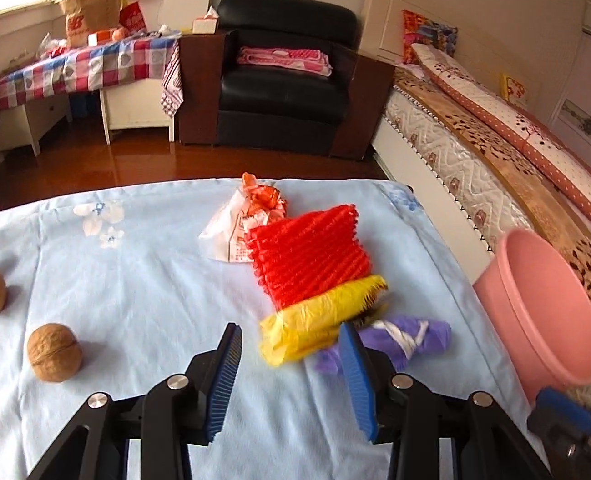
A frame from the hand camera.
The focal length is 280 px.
(1) How far from pixel (327, 122) is pixel (113, 408)? (Unit: m)
Solution: roughly 1.280 meters
(2) Identify whichever of pixel (406, 293) and pixel (362, 24) lies farther from the camera.
Solution: pixel (362, 24)
(3) Checking: how far is pixel (327, 122) from my camera right now? (Unit: m)
Solution: roughly 1.183 meters
